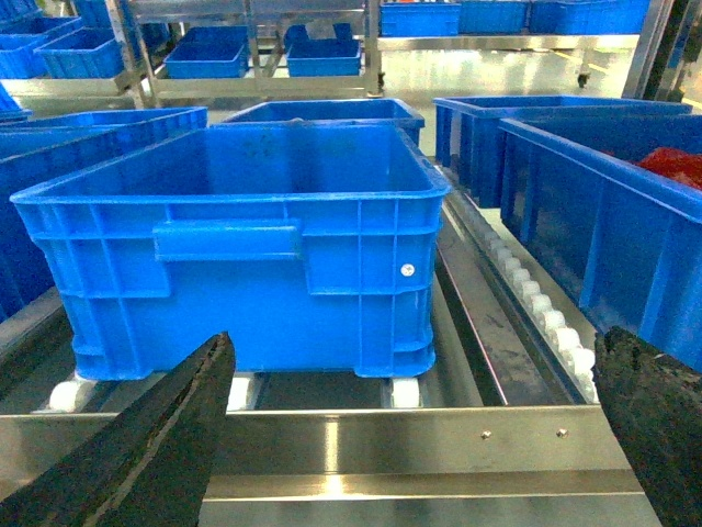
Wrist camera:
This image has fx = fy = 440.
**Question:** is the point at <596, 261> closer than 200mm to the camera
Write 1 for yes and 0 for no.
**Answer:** 0

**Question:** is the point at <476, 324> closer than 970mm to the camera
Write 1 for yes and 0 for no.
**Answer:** 1

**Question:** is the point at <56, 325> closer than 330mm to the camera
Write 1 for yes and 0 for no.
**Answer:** 0

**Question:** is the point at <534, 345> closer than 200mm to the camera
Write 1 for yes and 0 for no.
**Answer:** 0

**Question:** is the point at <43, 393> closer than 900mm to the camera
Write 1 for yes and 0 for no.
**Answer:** 1

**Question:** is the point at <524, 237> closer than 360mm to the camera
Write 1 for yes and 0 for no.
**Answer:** 0

